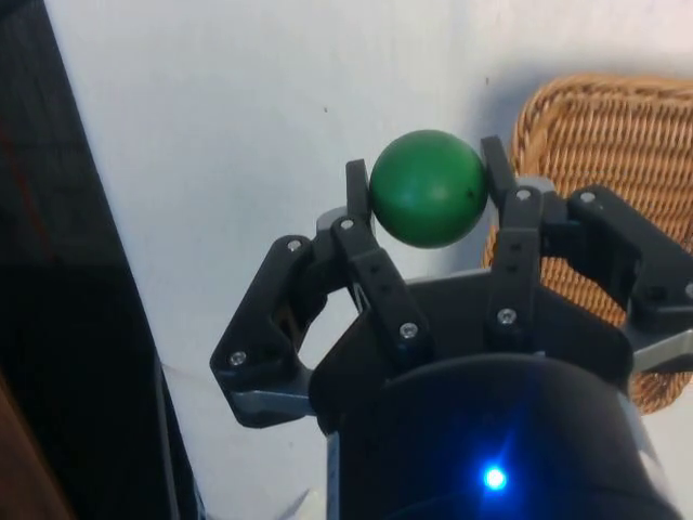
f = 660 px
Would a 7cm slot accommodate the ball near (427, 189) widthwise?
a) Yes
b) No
a)
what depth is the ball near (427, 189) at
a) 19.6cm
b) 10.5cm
a)
